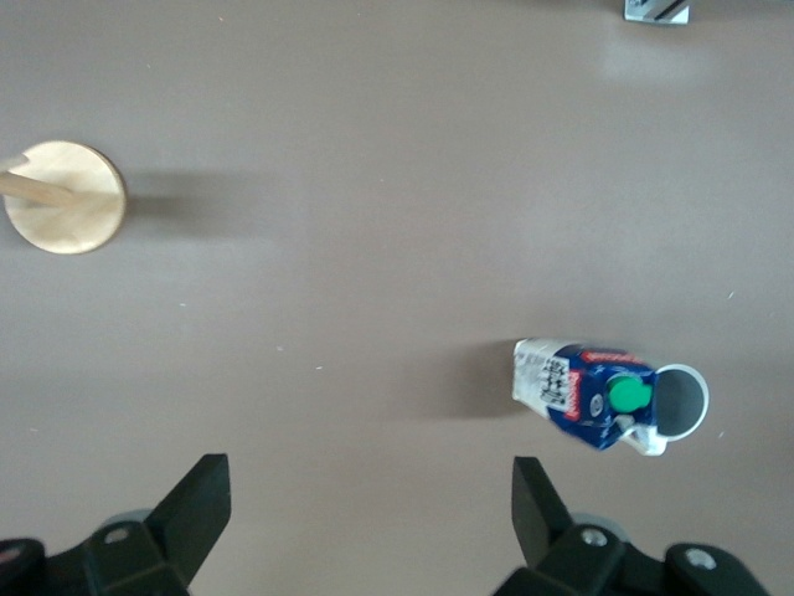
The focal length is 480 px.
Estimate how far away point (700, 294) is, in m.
0.613
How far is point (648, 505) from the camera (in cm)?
63.1
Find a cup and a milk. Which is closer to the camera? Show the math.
Cup: at (680, 406), depth ≈ 53.6 cm
Milk: at (578, 390), depth ≈ 43.9 cm
Depths: 43.9 < 53.6
Answer: milk
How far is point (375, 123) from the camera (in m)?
0.566
